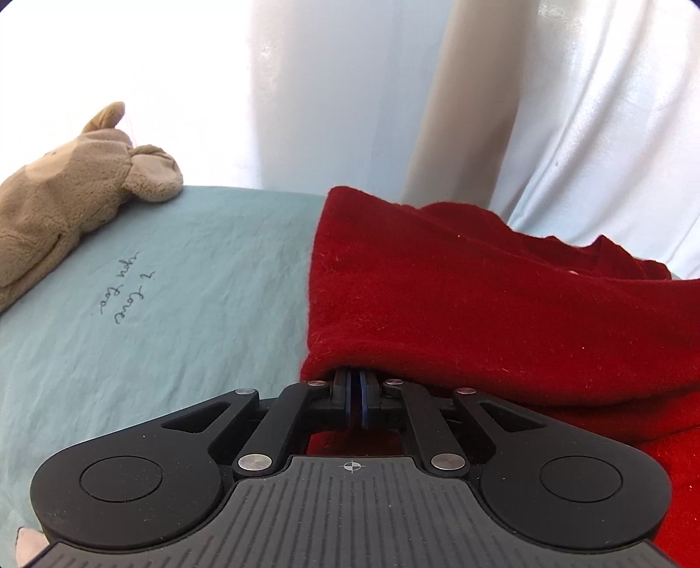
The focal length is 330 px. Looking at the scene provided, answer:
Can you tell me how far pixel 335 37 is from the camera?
0.849ft

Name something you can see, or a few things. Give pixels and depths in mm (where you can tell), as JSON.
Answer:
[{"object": "pale teal sheet", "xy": [183, 288], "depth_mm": 250}, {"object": "small red knitted cardigan", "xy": [460, 288]}, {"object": "tan plush toy", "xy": [74, 192]}]

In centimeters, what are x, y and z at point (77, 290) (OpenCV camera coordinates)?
(-26.1, 0.1, 23.6)

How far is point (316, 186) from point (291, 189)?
35 mm

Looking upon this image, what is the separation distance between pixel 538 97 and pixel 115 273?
47.2 centimetres

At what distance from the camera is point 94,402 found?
0.566 feet

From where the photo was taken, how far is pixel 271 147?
363mm

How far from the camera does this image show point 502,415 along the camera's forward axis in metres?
0.081

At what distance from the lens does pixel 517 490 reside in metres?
0.049

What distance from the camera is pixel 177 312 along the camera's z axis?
0.764 ft

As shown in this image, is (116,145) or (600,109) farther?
(116,145)

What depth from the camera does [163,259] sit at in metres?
0.272

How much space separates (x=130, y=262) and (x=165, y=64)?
0.265 m

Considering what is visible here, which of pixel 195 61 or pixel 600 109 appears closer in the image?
pixel 600 109

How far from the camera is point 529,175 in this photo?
0.343 meters

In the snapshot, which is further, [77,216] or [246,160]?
[246,160]

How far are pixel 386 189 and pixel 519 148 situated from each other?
0.171 metres

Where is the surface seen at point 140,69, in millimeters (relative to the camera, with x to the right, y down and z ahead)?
(-282, -297, 298)
